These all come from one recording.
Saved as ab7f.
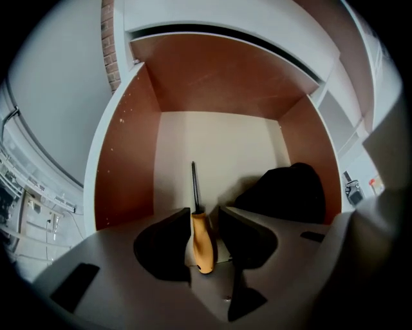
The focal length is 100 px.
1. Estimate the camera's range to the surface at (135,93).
7.3 centimeters or so.
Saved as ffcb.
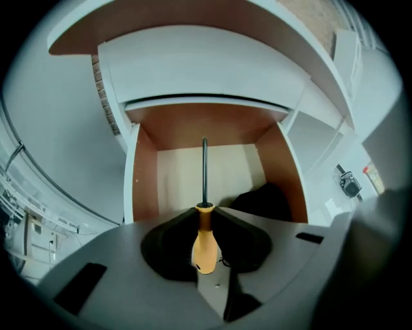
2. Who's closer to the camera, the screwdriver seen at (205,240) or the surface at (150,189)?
Going with the screwdriver seen at (205,240).
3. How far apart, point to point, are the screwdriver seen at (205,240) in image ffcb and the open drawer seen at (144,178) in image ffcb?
Somewhere around 12.3 centimeters.
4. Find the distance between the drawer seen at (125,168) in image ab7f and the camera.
Depth: 7.3 centimeters.
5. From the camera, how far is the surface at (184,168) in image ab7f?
Somewhere near 14.5 centimeters.
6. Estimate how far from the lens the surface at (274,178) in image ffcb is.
Roughly 20.1 centimeters from the viewpoint.
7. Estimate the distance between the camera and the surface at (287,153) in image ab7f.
About 17.7 centimeters.
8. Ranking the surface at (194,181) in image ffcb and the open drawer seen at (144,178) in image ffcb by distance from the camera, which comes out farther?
The surface at (194,181) in image ffcb is farther.
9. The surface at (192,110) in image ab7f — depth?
It's about 17.0 centimeters away.
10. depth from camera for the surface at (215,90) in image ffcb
I'd estimate 10.5 centimeters.
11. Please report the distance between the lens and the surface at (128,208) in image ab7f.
Approximately 7.1 centimeters.
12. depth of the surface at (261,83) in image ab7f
Maybe 11.1 centimeters.
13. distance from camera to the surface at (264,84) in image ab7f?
Approximately 11.2 centimeters.
